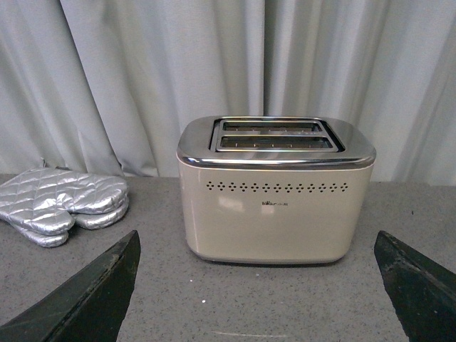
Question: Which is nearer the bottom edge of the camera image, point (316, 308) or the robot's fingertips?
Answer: point (316, 308)

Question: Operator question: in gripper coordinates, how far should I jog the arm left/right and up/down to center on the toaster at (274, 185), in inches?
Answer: 1.8 in to the right / 4.2 in down

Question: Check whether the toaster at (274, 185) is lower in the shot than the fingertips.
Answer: no

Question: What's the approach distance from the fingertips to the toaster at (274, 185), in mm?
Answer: approx. 203 mm

